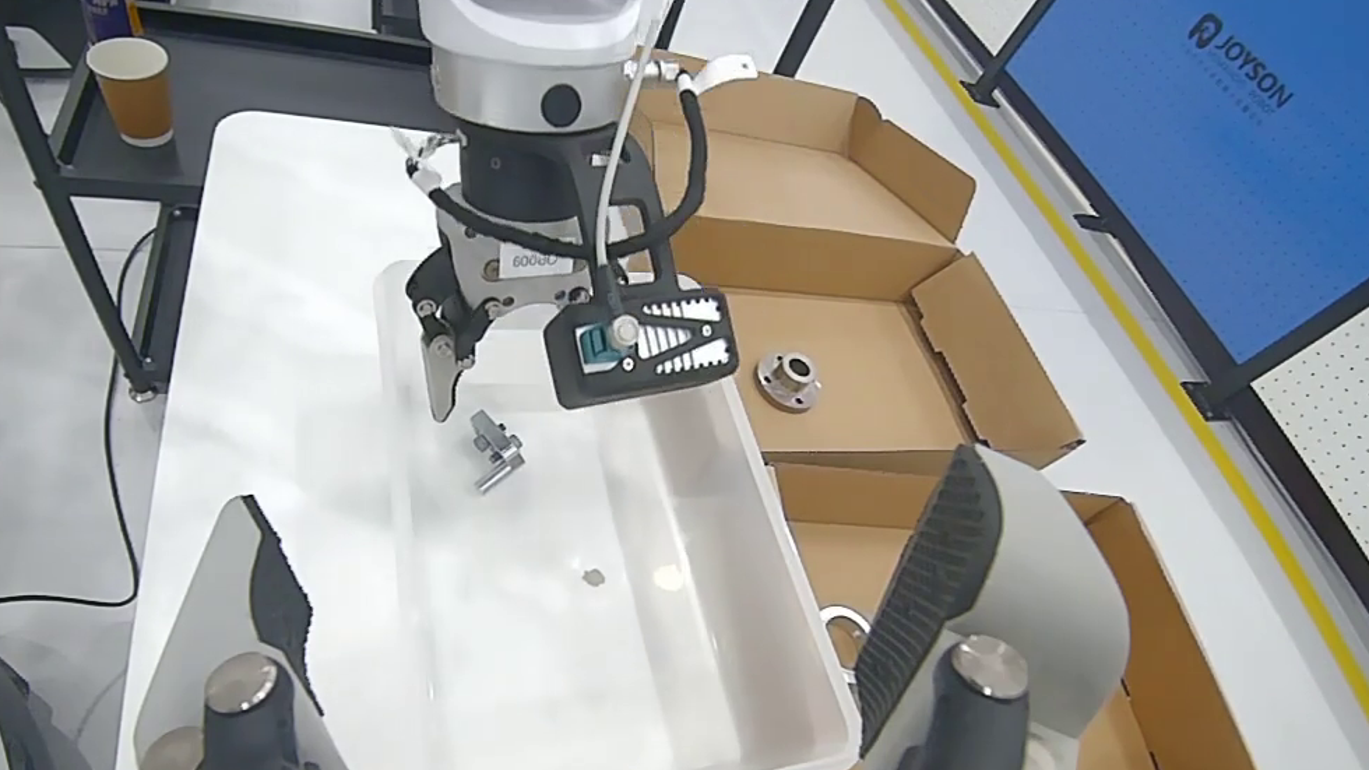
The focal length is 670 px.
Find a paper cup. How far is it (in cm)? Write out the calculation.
Pixel: (132, 66)
Endpoints: (125, 38), (133, 144)
Apparent span = √((133 − 125)² + (144 − 38)²) = 106 px
Real span ≈ 10.7 cm
Depth = focal length × real span / apparent span = 670 × 10.7 / 106 = 67.6 cm
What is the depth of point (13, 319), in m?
1.010
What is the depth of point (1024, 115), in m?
2.267
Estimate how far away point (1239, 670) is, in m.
1.289
